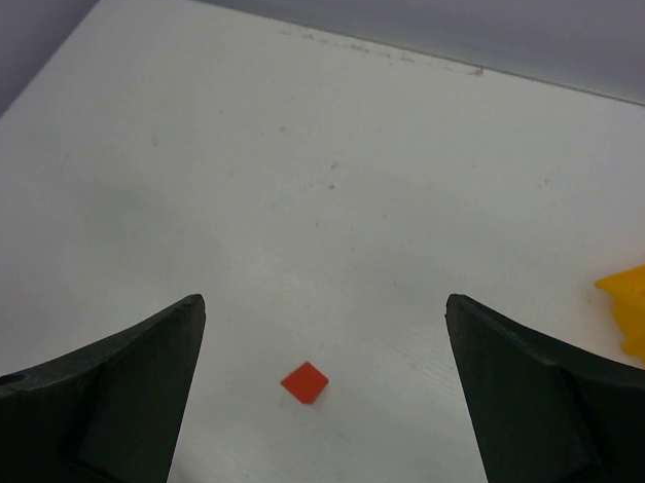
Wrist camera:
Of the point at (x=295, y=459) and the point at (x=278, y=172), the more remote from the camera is the point at (x=278, y=172).
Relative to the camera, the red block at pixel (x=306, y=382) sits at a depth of 37.2 cm.
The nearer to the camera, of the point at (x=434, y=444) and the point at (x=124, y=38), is the point at (x=434, y=444).
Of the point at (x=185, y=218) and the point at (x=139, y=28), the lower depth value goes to the point at (x=185, y=218).
